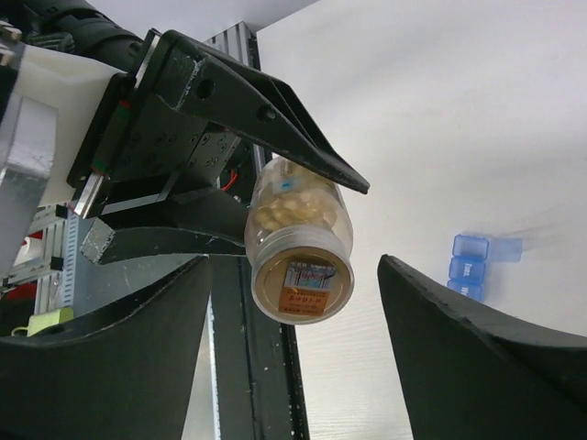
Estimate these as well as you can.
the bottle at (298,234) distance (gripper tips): 15 mm.
